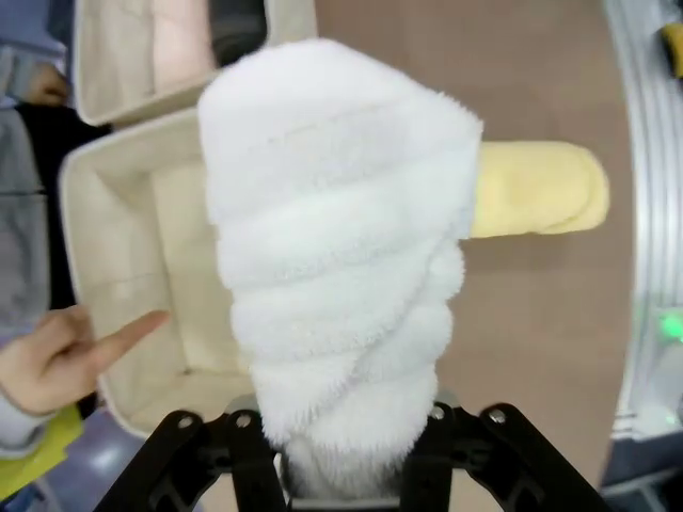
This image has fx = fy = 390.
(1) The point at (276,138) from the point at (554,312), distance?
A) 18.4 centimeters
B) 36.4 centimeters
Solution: B)
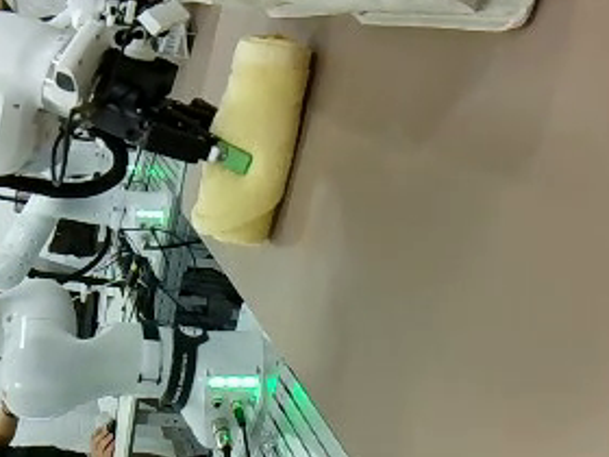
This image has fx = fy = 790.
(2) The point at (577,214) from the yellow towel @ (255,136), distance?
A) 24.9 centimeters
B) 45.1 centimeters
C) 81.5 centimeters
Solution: B)
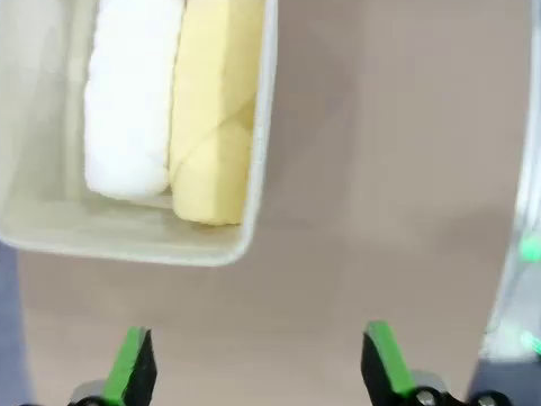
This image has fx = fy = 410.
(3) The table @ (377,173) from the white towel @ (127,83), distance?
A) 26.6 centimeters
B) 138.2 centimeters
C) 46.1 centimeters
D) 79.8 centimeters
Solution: A)
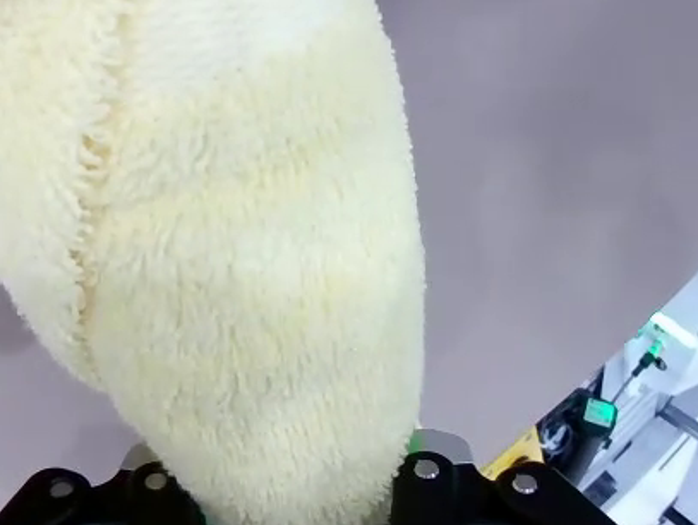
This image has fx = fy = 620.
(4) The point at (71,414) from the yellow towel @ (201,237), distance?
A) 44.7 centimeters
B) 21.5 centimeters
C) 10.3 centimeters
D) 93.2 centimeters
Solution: C)
